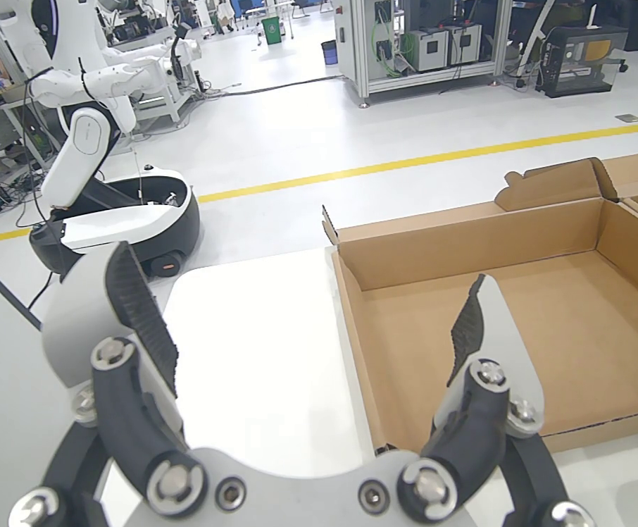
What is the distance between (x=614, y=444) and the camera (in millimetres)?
254

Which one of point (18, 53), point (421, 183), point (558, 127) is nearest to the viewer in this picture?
point (18, 53)

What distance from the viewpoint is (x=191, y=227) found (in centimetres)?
155.8

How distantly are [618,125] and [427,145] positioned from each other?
3.864 feet

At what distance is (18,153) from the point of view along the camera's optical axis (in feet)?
9.588

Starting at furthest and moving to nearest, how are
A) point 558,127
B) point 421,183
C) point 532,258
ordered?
point 558,127
point 421,183
point 532,258

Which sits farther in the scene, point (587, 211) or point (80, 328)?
point (587, 211)

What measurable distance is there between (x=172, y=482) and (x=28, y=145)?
12.466 ft

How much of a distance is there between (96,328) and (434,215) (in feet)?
1.955

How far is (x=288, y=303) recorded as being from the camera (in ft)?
1.380

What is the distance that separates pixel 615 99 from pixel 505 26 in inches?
38.74

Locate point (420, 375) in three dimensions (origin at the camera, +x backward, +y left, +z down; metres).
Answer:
(-0.319, -0.095, 0.105)

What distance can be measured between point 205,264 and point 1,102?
116.90 inches

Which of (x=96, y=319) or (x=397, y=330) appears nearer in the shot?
(x=96, y=319)

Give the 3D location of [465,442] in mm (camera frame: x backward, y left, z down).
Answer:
(-70, -30, 37)

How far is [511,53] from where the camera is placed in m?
2.806

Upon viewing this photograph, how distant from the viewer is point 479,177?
1822 mm

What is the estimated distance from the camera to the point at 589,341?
0.320 meters

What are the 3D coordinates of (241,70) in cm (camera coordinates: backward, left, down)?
(-419.2, 99.5, -248.2)

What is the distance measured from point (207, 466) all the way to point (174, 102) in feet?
12.584

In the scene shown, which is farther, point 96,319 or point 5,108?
point 5,108

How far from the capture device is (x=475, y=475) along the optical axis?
0.066 m

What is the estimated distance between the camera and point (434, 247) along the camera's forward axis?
39.6cm
